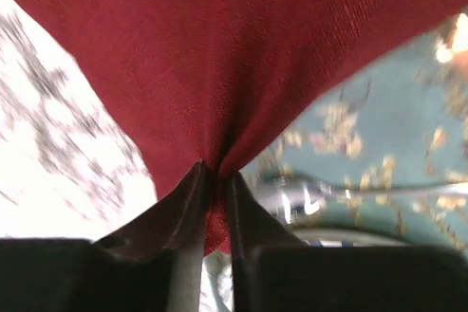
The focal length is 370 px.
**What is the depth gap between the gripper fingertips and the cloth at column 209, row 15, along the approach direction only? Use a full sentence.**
To be level with the cloth at column 209, row 15, the gripper must still advance 0.070 m.

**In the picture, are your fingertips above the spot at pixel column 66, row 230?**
Yes.

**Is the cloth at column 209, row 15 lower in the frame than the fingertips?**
No.

